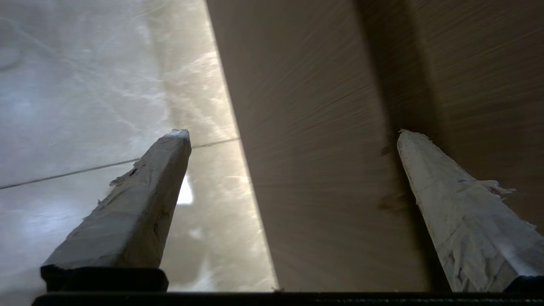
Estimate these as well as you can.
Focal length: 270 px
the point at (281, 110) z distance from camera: 237 mm
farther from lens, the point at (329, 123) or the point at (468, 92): The point at (329, 123)
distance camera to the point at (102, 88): 489 mm
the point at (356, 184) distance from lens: 172 mm
